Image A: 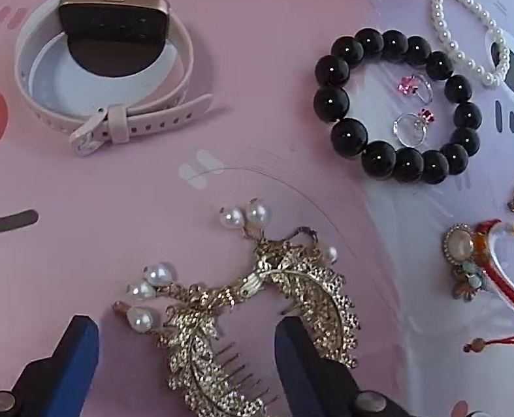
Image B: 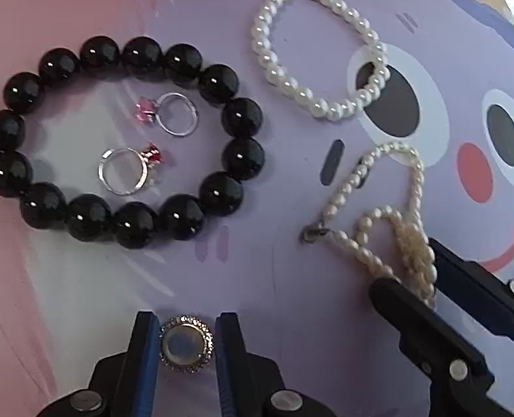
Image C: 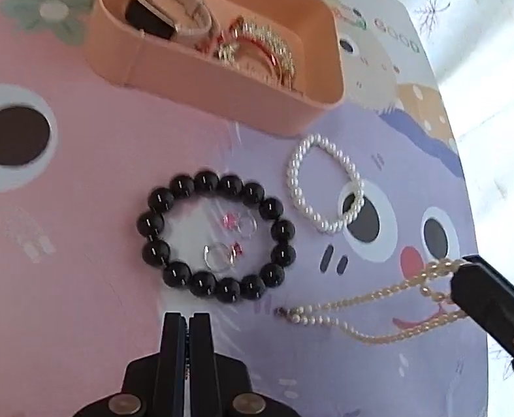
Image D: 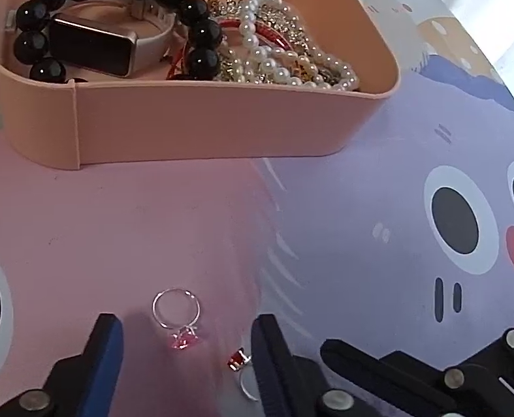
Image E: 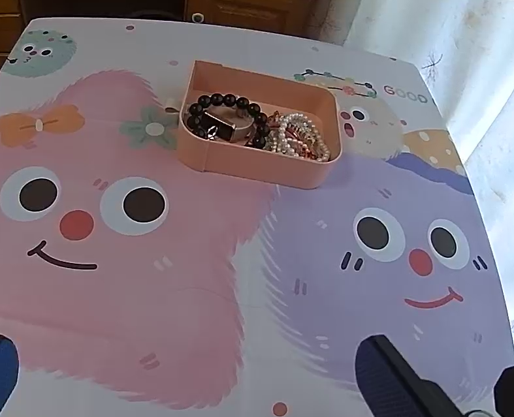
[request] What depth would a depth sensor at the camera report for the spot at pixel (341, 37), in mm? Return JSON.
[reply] {"estimate_mm": 797}
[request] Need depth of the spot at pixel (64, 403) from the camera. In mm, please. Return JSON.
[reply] {"estimate_mm": 273}
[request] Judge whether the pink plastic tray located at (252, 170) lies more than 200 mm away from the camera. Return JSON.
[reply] {"estimate": true}
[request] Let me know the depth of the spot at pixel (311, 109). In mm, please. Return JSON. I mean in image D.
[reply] {"estimate_mm": 155}
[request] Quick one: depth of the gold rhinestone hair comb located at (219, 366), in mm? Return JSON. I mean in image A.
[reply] {"estimate_mm": 136}
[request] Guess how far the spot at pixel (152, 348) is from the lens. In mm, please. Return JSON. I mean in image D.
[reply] {"estimate_mm": 131}
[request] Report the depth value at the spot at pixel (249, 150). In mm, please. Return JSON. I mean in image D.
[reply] {"estimate_mm": 173}
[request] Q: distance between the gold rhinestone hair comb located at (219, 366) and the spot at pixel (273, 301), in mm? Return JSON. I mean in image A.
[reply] {"estimate_mm": 31}
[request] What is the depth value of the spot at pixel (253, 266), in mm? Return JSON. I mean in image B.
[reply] {"estimate_mm": 145}
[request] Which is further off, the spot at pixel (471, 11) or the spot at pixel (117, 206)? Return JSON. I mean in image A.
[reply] {"estimate": "spot at pixel (471, 11)"}
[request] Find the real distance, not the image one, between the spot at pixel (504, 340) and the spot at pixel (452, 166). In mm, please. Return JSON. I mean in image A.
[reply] {"estimate_mm": 99}
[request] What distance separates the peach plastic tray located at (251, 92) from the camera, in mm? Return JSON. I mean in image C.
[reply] {"estimate_mm": 244}
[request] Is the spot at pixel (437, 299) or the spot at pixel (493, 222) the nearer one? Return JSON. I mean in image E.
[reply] {"estimate": "spot at pixel (437, 299)"}
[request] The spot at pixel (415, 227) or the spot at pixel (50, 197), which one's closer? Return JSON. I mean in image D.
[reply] {"estimate": "spot at pixel (50, 197)"}
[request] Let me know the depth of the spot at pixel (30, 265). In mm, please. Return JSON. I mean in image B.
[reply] {"estimate_mm": 117}
